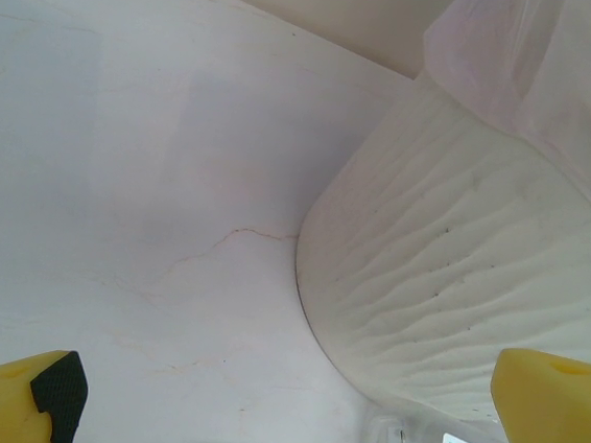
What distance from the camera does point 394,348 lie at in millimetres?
243

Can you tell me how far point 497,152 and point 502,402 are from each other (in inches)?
3.97

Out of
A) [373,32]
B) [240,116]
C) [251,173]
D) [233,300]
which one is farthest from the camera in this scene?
[373,32]

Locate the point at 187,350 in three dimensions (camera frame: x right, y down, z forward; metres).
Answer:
(-0.070, 0.083, 0.262)

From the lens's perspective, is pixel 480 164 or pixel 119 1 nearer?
pixel 480 164

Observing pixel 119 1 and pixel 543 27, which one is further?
pixel 119 1

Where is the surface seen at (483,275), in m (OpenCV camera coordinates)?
(0.080, 0.023, 0.178)

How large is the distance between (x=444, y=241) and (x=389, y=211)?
3.9 cm

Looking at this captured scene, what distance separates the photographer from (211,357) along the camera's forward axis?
0.266 meters

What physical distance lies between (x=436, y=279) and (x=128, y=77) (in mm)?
292

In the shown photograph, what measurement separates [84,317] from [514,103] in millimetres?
249

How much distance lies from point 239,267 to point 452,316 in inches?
6.23

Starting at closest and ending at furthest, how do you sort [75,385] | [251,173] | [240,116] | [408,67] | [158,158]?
1. [75,385]
2. [158,158]
3. [251,173]
4. [240,116]
5. [408,67]

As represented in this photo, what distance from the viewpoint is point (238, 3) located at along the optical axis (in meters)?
0.453

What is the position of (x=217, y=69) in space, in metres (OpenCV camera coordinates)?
(-0.075, -0.146, 0.391)

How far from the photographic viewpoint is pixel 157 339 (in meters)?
0.257

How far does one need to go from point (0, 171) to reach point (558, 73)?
30.5cm

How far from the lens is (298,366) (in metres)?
0.290

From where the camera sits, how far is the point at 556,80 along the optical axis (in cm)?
13.7

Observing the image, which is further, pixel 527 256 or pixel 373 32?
pixel 373 32

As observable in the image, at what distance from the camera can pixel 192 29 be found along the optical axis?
0.400 metres

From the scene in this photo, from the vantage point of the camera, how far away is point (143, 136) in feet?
1.050

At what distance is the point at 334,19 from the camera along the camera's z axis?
0.482 meters
